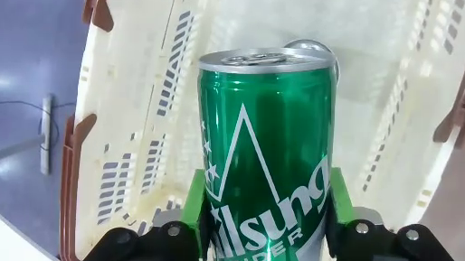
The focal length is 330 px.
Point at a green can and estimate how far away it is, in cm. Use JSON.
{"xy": [268, 99], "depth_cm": 9.8}
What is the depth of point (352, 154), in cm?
36.3
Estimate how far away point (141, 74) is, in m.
0.290
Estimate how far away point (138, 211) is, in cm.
36.2
